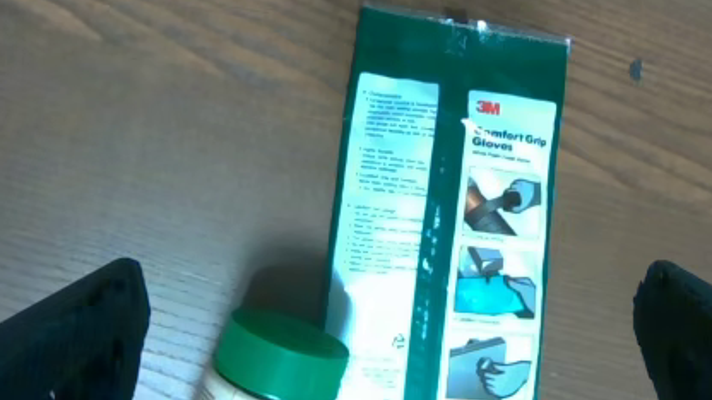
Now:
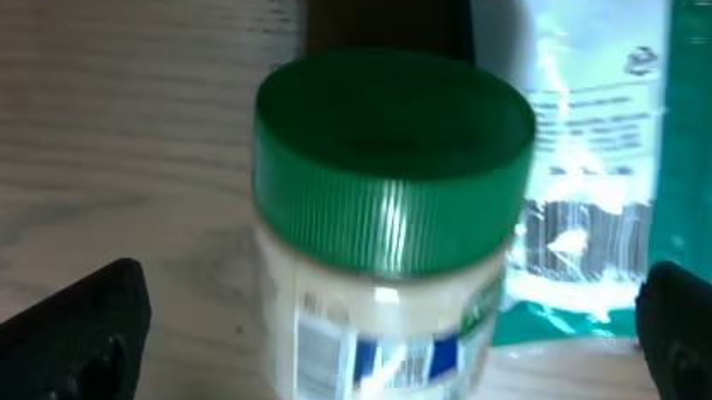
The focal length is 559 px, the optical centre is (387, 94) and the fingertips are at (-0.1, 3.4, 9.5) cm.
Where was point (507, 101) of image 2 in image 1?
[337, 344]
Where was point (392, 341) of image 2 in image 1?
out of view
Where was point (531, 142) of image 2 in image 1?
[346, 359]
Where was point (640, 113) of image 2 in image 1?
[396, 369]
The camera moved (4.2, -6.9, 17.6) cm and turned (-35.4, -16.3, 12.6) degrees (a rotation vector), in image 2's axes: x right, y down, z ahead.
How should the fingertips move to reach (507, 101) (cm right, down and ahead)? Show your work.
Same point in image 1: (337, 344)
Lens distortion: small
With the camera's turn undone = (337, 344) rotated by (35.4, 16.3, -12.6) degrees = (515, -29)
Shift in y = -29 - 101 = -130 px
Pixels from centre = -29 - 94 = -123 px
Depth = (focal length * move down - pixels from centre * move ahead) / shift = (559 * (-6.9) - (-123) * 17.6) / (-130) = (-3857.1 - (-2164.8)) / (-130) = -1692.3 / (-130) = 13.0 cm
Right of the camera = (x - centre x) * depth / focal length = (507 - 387) * 13.0 / 559 = 2.8 cm
Down from the camera = (y - centre y) * depth / focal length = (101 - 94) * 13.0 / 559 = 0.2 cm
From the fingertips = (right, down, depth) - fingertips = (2.8, 0.2, 13.0) - (-0.1, 3.4, 9.5) = (2.9, -3.2, 3.5) cm
Is that point where the fingertips would close? no
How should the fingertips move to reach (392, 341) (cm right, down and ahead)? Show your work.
Same point in image 1: out of view, so can't triangulate
Depth by eye: about 12.0 cm
Right of the camera = (x - centre x) * depth / focal length = (392 - 387) * 12.0 / 559 = 0.1 cm
Down from the camera = (y - centre y) * depth / focal length = (341 - 94) * 12.0 / 559 = 5.3 cm
From the fingertips = (right, down, depth) - fingertips = (0.1, 5.3, 12.0) - (-0.1, 3.4, 9.5) = (0.2, 1.9, 2.5) cm
Is that point where the fingertips would close? no
